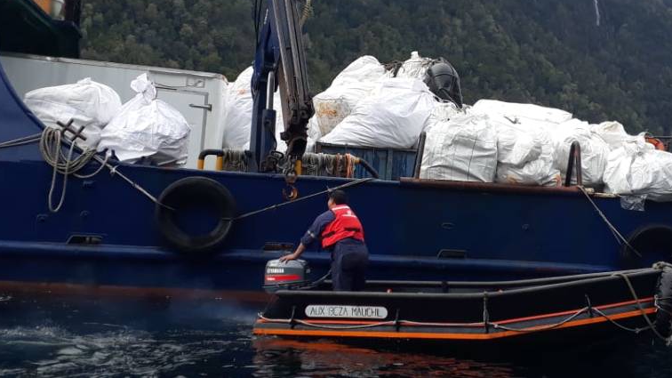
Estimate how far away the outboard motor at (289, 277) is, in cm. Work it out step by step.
Opposite edges: (263, 275), (308, 275)
Real size ≈ 38.4 cm
Apparent size = 308 - 263 = 45 px
Focal length ≈ 870 px
Distance = focal length * real size / apparent size = 870 * 38.4 / 45 = 742.4 cm
